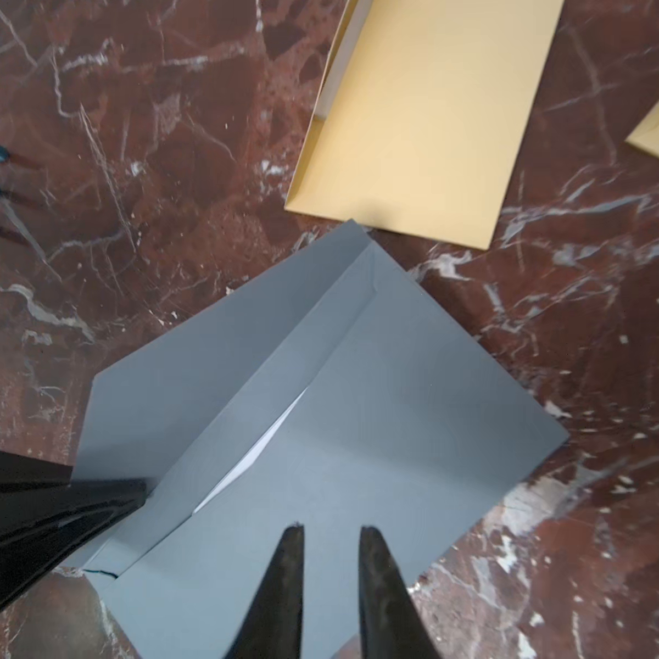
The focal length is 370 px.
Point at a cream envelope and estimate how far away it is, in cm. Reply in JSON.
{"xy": [433, 67], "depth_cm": 18.5}
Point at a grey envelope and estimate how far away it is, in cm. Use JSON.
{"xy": [411, 433], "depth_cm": 16.3}
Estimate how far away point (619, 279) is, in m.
0.15
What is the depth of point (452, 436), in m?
0.16
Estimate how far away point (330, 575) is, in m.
0.17
